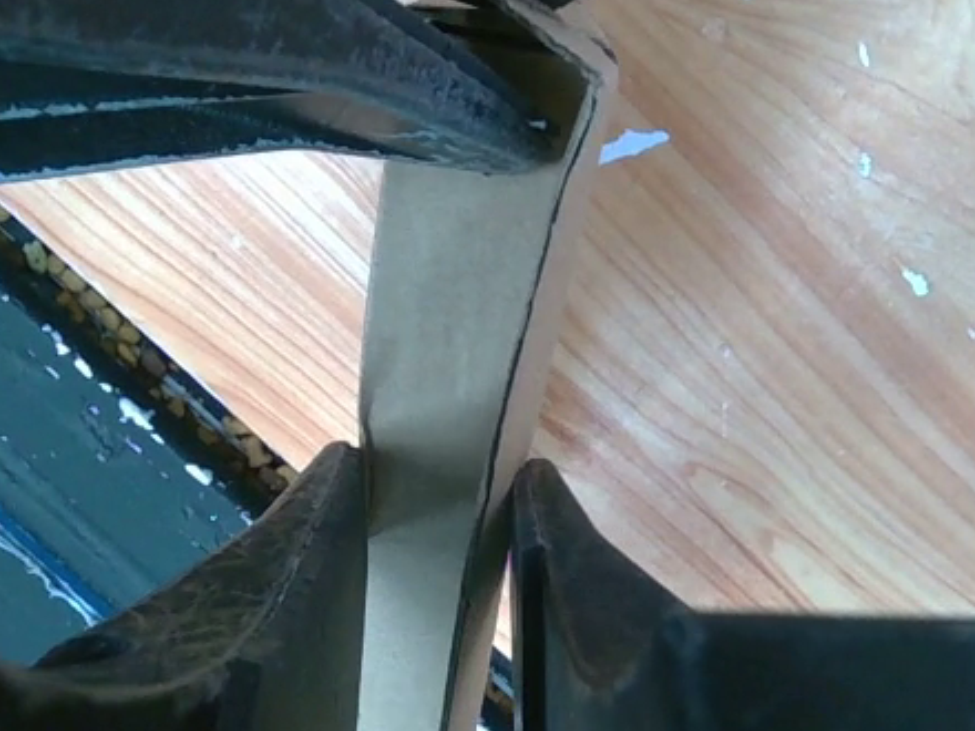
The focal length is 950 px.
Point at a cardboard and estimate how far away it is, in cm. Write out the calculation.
Position in the image: (479, 235)
Opposite edges: (359, 417), (529, 452)
Span in pixels = √((529 − 359)² + (452 − 417)²) = 174 px
Physical span ≈ 2.5 cm
Depth = focal length × physical span / span in pixels = 950 × 2.5 / 174 = 13.6 cm
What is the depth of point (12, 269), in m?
0.254
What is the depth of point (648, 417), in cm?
21.6
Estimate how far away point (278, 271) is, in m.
0.227
